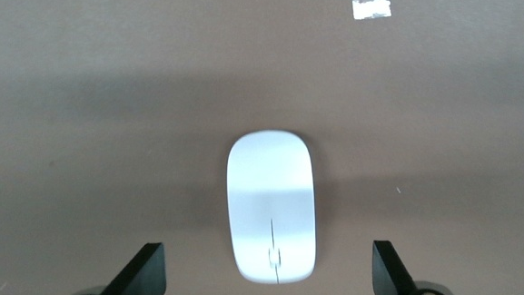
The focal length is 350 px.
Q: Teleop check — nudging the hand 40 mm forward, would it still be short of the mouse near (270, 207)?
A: yes
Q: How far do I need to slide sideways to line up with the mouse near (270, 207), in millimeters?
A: 6 left
